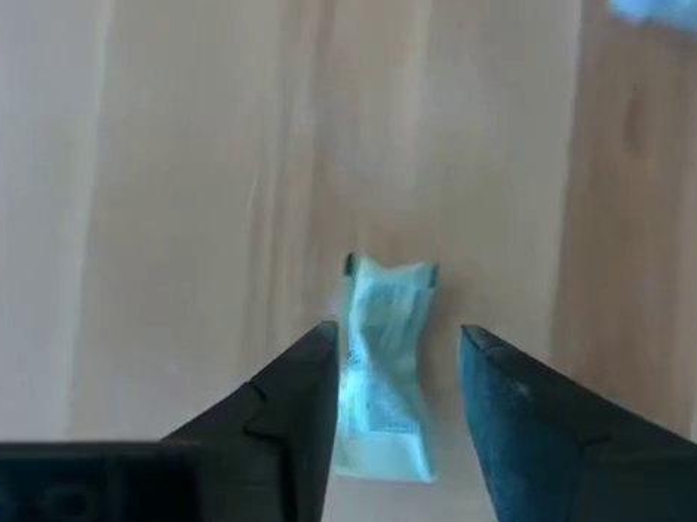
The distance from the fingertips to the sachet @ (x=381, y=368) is 2.1 centimeters.
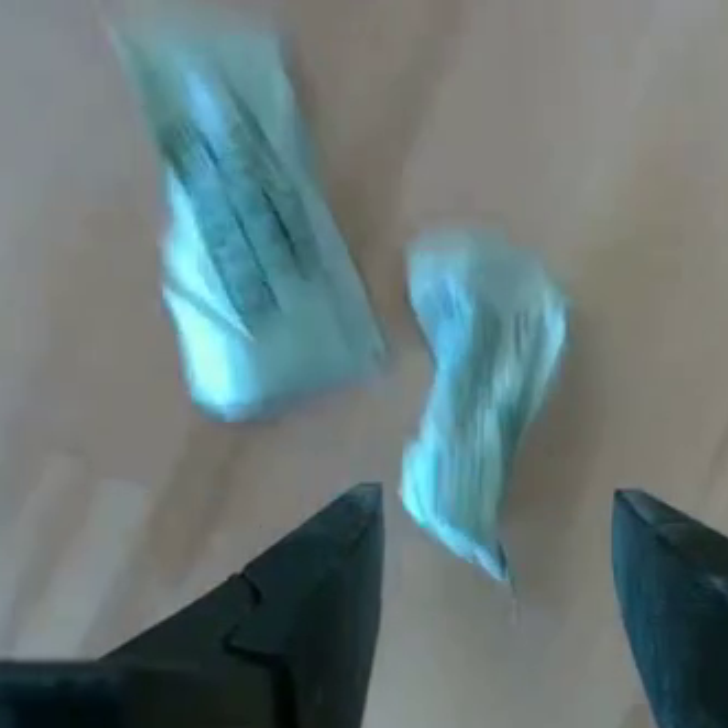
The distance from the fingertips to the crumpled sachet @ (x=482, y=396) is 2.2 centimeters.
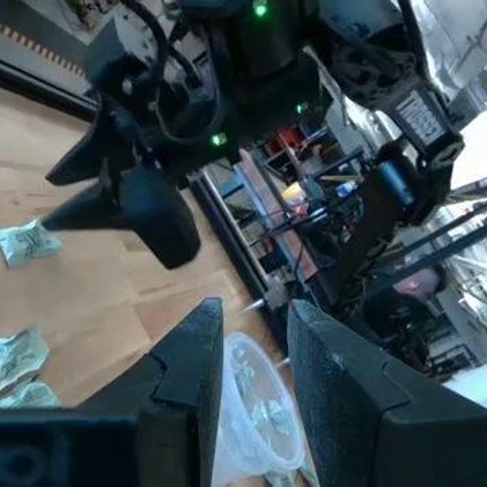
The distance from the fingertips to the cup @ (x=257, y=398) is 28.0 centimeters.
